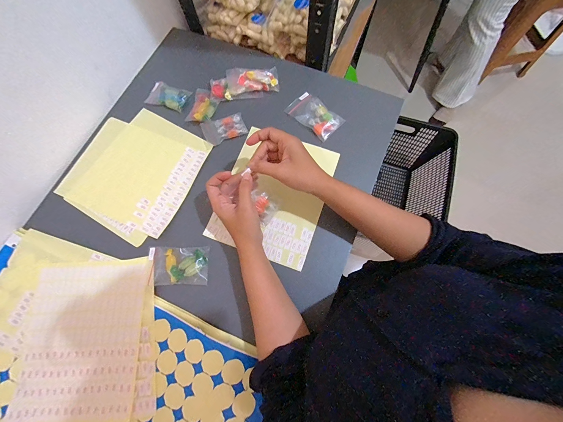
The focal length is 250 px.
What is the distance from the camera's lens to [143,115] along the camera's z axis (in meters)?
0.460

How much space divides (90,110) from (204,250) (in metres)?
0.333

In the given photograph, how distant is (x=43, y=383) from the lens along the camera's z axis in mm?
335

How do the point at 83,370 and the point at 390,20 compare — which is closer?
the point at 83,370

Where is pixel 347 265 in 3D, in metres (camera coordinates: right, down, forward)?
(0.099, 0.083, 0.374)

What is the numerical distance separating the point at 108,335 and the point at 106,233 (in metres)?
0.153

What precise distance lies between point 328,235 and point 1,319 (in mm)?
495

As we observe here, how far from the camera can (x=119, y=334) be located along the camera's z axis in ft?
1.150

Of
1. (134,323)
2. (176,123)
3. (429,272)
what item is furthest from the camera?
(176,123)

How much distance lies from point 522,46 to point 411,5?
79.5 cm

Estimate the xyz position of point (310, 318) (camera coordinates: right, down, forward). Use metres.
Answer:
(0.041, 0.149, 0.342)

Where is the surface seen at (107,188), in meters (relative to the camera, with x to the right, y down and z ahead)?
(-0.296, -0.039, 0.422)

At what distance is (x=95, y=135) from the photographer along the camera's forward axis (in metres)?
0.460

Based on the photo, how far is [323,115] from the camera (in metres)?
0.435

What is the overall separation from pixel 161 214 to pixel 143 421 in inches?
11.03

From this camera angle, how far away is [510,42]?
151.1 cm

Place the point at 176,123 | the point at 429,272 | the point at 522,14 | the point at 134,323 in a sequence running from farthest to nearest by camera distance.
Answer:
the point at 522,14 > the point at 176,123 > the point at 134,323 > the point at 429,272

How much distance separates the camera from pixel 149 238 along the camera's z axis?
15.46 inches

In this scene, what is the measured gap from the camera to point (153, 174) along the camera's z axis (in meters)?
0.426

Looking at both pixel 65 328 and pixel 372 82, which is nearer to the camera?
pixel 65 328

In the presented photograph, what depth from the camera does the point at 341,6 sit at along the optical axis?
519 mm

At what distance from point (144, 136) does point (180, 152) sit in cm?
8.1

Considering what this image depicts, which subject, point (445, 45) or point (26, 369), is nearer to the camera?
point (26, 369)
